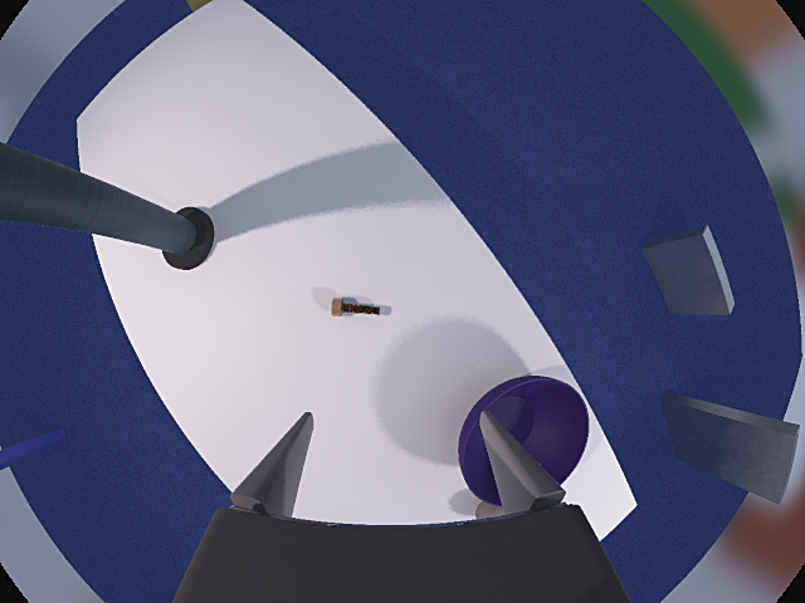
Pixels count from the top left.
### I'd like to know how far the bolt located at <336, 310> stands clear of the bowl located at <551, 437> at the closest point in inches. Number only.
6.0

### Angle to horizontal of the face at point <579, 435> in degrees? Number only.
84

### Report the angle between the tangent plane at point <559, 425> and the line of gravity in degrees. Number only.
32

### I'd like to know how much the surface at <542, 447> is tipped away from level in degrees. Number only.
50

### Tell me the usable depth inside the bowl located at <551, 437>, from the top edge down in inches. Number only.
3.1

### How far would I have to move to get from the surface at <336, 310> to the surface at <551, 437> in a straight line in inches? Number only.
13.2

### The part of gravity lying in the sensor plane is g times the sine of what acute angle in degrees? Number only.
4

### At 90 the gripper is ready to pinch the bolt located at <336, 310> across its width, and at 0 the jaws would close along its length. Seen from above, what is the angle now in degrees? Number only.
6

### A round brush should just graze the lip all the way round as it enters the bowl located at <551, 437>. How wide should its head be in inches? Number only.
6.5

